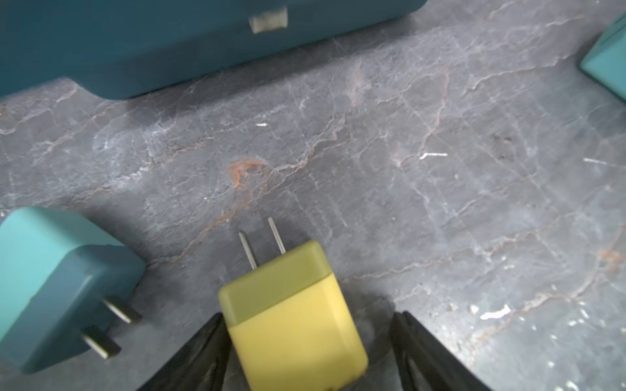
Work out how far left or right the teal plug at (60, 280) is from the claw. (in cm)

8.9 left

